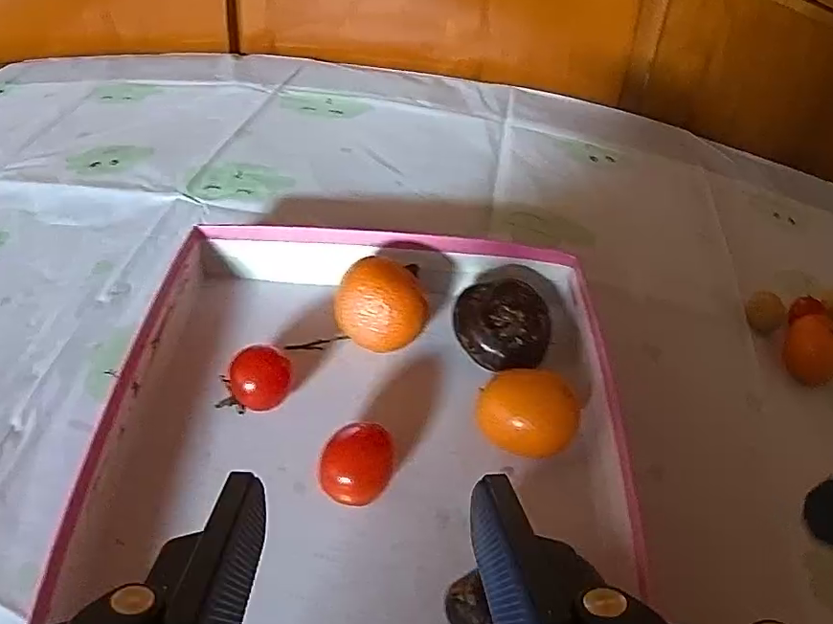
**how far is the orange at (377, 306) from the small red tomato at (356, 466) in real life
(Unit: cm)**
6.9

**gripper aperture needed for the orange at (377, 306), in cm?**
3.8

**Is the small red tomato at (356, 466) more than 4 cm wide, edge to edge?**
No.

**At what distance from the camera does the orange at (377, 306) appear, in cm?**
23.5

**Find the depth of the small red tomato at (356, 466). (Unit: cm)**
19.5

